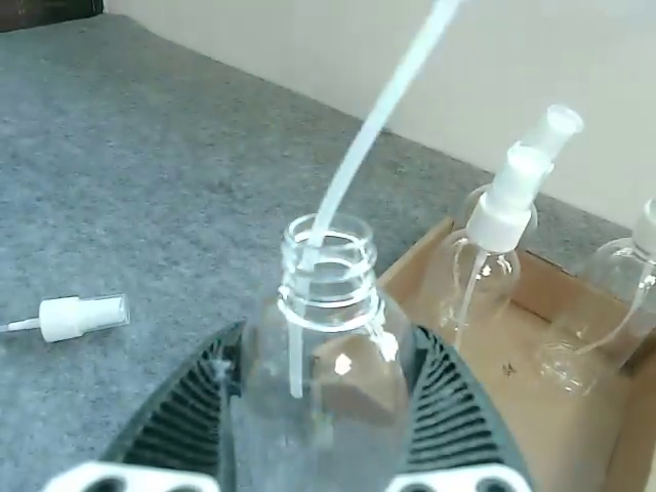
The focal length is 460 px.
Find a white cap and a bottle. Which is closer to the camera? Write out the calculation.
White cap: at (67, 318), depth ≈ 24.7 cm
Bottle: at (331, 433), depth ≈ 10.5 cm
Depths: 10.5 < 24.7
Answer: bottle
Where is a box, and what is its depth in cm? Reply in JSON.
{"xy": [588, 443], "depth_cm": 25.0}
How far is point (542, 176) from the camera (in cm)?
17.9
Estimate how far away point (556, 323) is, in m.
0.307
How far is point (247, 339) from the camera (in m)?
0.107
